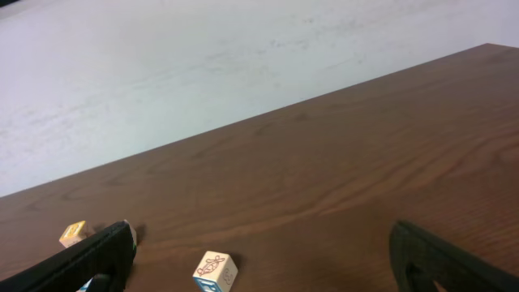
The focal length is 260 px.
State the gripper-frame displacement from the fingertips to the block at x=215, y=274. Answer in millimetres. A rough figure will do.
left: 41, down: 149, forward: 107
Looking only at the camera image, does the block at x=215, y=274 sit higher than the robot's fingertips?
no
